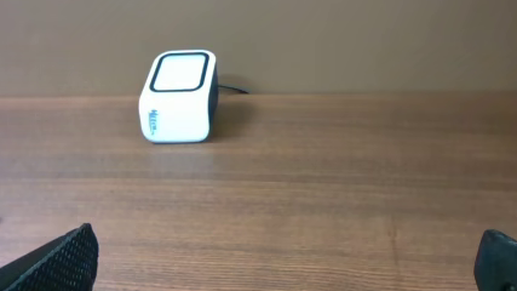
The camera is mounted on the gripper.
How far forward, along the gripper's axis, is the white barcode scanner from the tips of the jaws? Reply in plain English.
Answer: 38.0 centimeters along the approach axis.
distance left right from fingers to the white barcode scanner? Reply in plain English.
Answer: It comes to 13.9 centimeters left.
